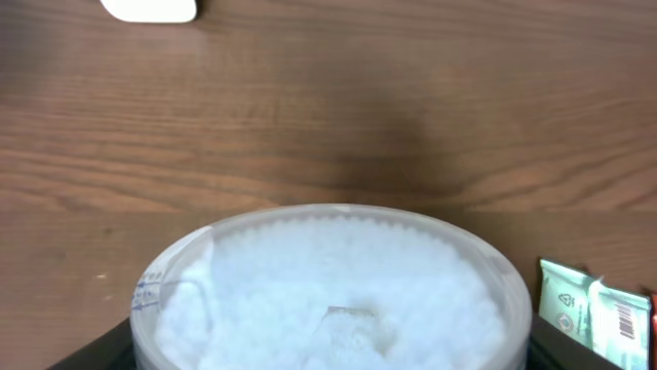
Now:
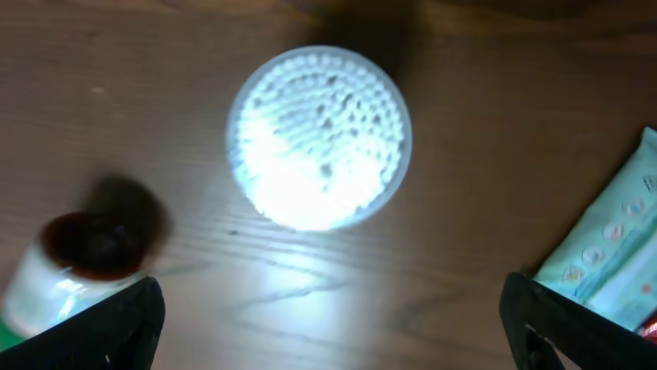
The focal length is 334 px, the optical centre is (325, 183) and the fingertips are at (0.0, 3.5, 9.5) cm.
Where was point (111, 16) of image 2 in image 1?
[126, 218]
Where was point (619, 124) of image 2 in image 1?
[522, 259]
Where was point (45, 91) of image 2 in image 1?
[50, 282]
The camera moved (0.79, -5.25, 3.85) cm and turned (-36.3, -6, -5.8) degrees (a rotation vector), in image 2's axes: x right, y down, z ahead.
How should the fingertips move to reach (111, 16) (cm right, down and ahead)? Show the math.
Match in image 1: (126, 218)
Lens distortion: small
Corrected for the turn = (126, 218) rotated by (36.3, 6, 5.8) degrees = (152, -30)
Disparity in y = -30 - 16 = -46 px
Pixels from centre = -30 - 183 = -213 px
Depth = (focal length * move down - pixels from centre * move ahead) / disparity = (334 * (-5.25) - (-213) * 3.85) / (-46) = (-1753.5 - (-820.05)) / (-46) = -933.45 / (-46) = 20.3 cm
Right of the camera: about -13.2 cm
Down from the camera: about -10.3 cm
Offset = (right, down, depth) - fingertips = (-13.2, -10.3, 20.3) - (0.0, 3.5, 9.5) = (-13.2, -13.8, 10.8) cm
If I closed now, would that point be between the fingertips? no
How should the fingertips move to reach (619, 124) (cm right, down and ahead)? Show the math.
Match in image 1: (522, 259)
Lens distortion: small
Corrected for the turn = (522, 259) rotated by (36.3, 6, 5.8) degrees = (585, 61)
Disparity in y = 61 - 124 = -63 px
Pixels from centre = 61 - 183 = -122 px
Depth = (focal length * move down - pixels from centre * move ahead) / disparity = (334 * (-5.25) - (-122) * 3.85) / (-63) = (-1753.5 - (-469.7)) / (-63) = -1283.8 / (-63) = 20.4 cm
Right of the camera: about 18.2 cm
Down from the camera: about -3.6 cm
Offset = (right, down, depth) - fingertips = (18.2, -3.6, 20.4) - (0.0, 3.5, 9.5) = (18.2, -7.1, 10.9) cm
If I closed now, would that point be between the fingertips? no
